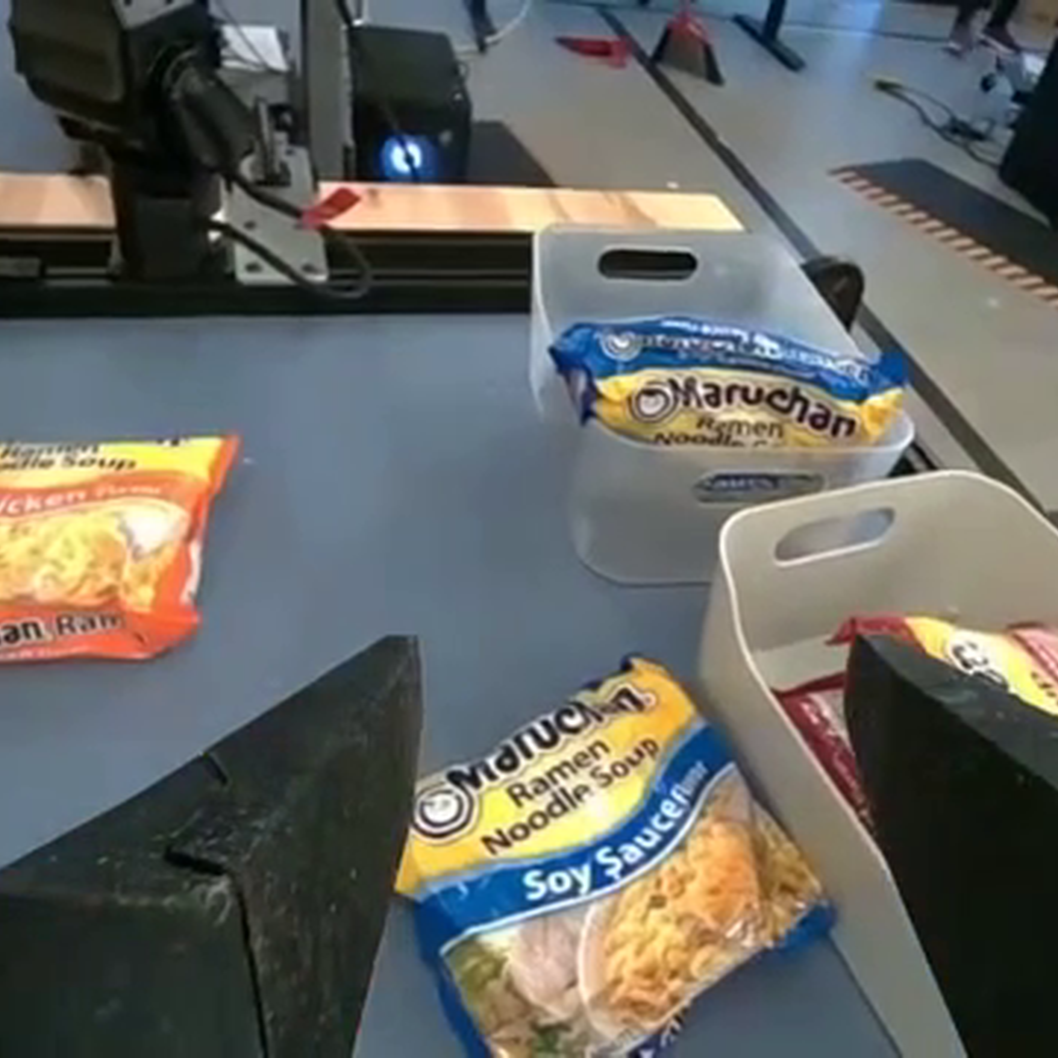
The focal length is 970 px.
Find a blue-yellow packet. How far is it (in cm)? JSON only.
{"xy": [603, 877], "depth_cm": 28.1}
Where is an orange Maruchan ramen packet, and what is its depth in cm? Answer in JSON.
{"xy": [22, 559], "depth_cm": 33.8}
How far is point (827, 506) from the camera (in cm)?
34.7
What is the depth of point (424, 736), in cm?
34.6
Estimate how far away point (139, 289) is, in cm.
52.4
